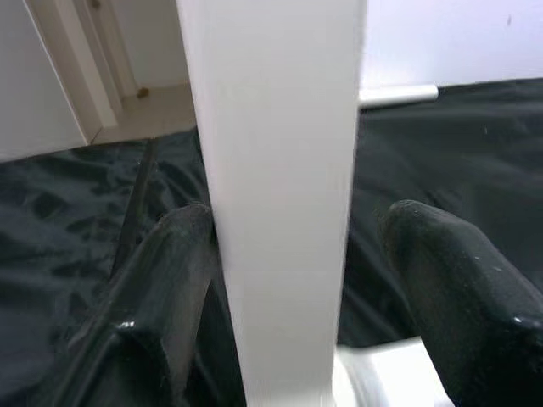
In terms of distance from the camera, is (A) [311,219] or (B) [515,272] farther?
(A) [311,219]

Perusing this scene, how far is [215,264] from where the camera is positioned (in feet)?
0.30

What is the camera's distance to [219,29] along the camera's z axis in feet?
0.22

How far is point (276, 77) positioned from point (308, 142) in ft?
0.05

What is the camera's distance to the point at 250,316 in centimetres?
10.6

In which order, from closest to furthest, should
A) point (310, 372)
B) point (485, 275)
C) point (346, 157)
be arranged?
point (485, 275) < point (346, 157) < point (310, 372)

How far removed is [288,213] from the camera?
0.09 m

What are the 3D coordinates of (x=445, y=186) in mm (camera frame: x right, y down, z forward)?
(192, -15, 382)

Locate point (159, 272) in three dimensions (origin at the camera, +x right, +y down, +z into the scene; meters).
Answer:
(-0.021, 0.013, 0.063)

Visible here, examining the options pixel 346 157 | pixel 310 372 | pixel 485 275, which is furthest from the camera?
pixel 310 372

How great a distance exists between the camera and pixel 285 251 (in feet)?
0.31

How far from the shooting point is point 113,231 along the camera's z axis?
399mm

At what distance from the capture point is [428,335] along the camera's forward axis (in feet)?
0.24

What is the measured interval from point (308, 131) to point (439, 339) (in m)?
0.05

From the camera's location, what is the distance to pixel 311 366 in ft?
0.41

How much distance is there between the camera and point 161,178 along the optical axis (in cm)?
49.9

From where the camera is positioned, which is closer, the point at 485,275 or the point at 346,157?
the point at 485,275

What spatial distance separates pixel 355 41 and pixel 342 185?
33 millimetres

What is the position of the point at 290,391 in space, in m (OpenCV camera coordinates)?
(0.007, 0.074, 0.133)

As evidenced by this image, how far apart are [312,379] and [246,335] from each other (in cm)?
4.0

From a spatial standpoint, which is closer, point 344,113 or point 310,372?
point 344,113
